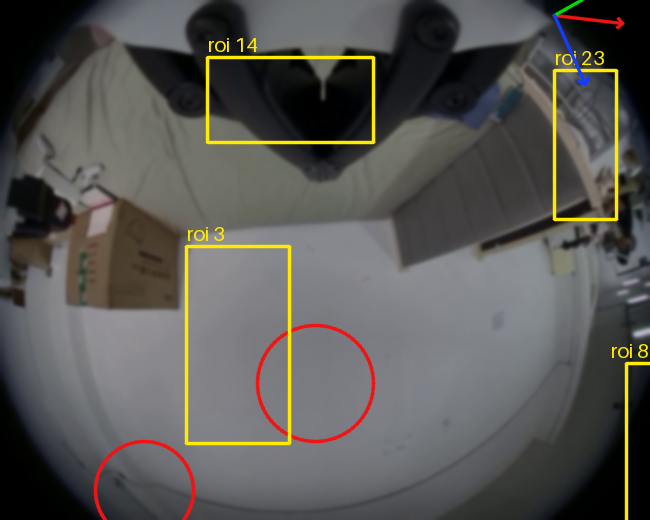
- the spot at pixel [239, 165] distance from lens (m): 0.575
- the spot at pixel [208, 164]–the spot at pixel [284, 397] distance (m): 1.279
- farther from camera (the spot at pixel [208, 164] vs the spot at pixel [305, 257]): spot at pixel [305, 257]
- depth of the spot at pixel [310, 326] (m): 1.105
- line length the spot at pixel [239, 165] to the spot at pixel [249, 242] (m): 0.647
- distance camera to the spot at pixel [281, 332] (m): 1.074
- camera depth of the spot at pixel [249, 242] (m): 1.156
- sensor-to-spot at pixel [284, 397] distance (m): 0.985
